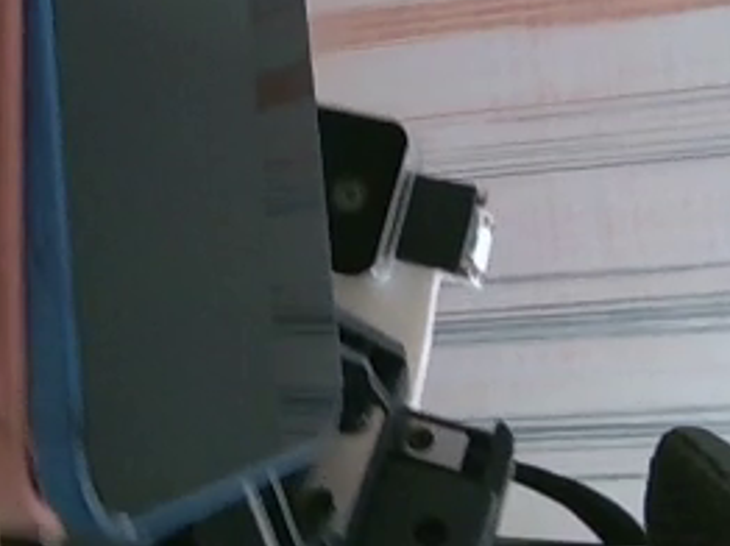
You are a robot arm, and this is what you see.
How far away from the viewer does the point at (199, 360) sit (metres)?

From where the picture was taken, the point at (199, 360) is about 0.153 metres away.

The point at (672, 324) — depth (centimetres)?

In camera coordinates, the point at (672, 324) has a depth of 77.7 centimetres.

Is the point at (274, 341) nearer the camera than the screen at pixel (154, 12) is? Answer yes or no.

no

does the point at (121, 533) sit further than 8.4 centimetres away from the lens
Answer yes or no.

yes

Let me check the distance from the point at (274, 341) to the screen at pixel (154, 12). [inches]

The Euclidean distance from the point at (274, 341) to the screen at pixel (154, 12) measures 2.2 inches.

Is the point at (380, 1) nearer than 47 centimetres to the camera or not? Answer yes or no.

no

